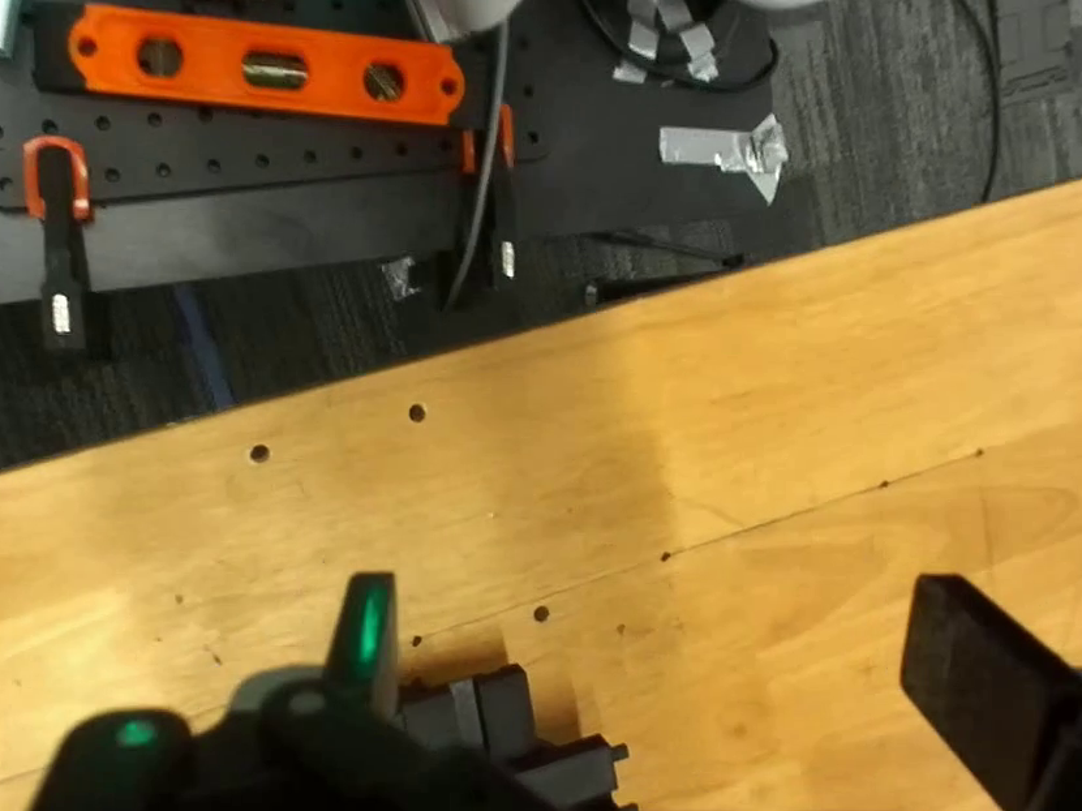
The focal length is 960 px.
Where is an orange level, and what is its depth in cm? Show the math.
Position in the image: (114, 50)
Edges: (35, 43), (464, 83)
Apparent span = √((464 - 35)² + (83 - 43)²) = 431 px
True span ≈ 21.1 cm
Depth = focal length · true span / apparent span = 960 · 21.1 / 431 = 47.0 cm
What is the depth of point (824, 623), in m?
0.562
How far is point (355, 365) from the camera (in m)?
1.312
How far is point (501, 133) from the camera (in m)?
0.535
